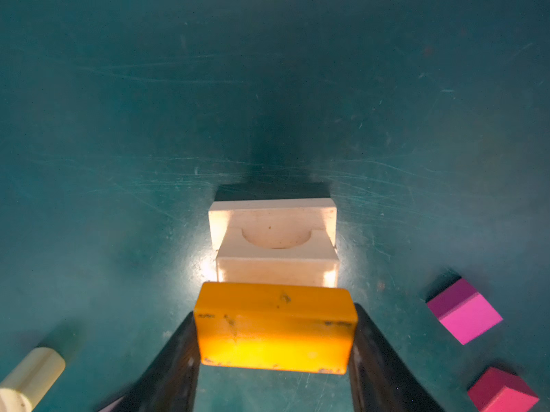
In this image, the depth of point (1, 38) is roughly 4 in.
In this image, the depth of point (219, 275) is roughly 4 in.
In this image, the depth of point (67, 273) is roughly 7 in.
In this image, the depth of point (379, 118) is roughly 5 in.
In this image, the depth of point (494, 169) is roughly 6 in.
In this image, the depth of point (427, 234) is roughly 6 in.
